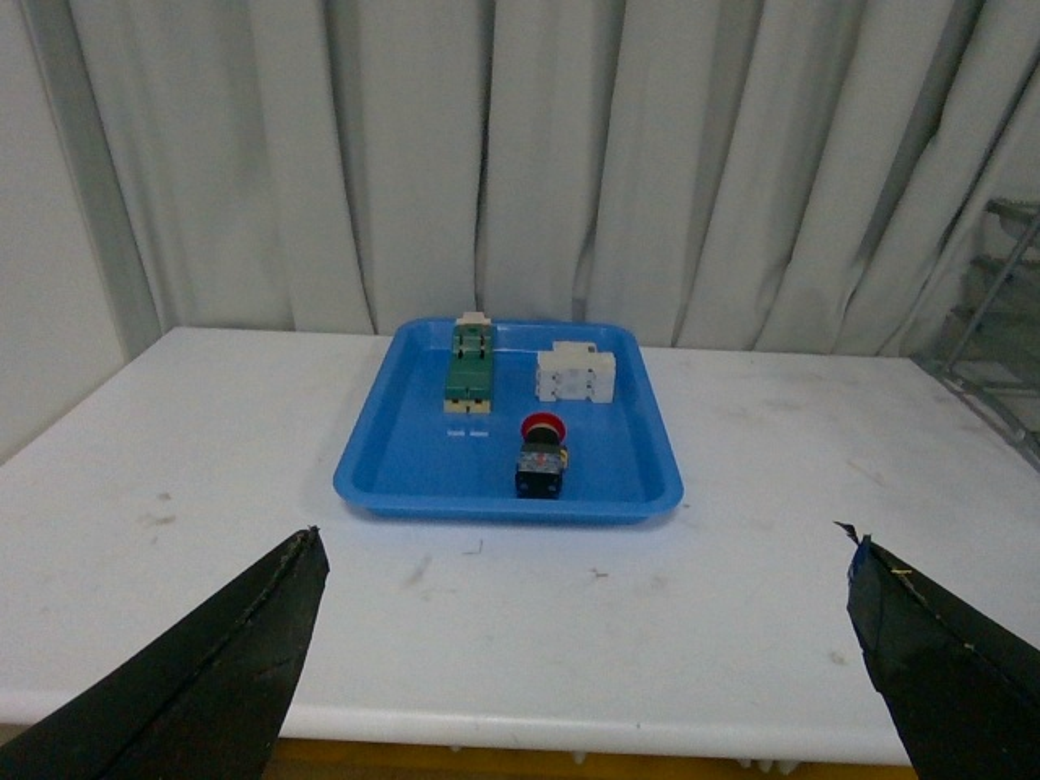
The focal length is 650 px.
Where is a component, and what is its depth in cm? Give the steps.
Pixel: (576, 372)
Opposite edges: (537, 370), (615, 372)
Size in the image = √((615 - 537)² + (372 - 370)²) = 78 px
Physical size ≈ 7.5 cm
Depth = focal length × physical size / size in the image = 650 × 7.5 / 78 = 62.5 cm
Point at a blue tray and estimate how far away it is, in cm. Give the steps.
Pixel: (416, 462)
Opposite edges: (362, 415), (664, 426)
Size in the image = √((664 - 362)² + (426 - 415)²) = 302 px
Physical size ≈ 25.7 cm
Depth = focal length × physical size / size in the image = 650 × 25.7 / 302 = 55.3 cm
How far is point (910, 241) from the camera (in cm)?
64.6
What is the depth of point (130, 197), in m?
0.658
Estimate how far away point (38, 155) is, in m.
0.556
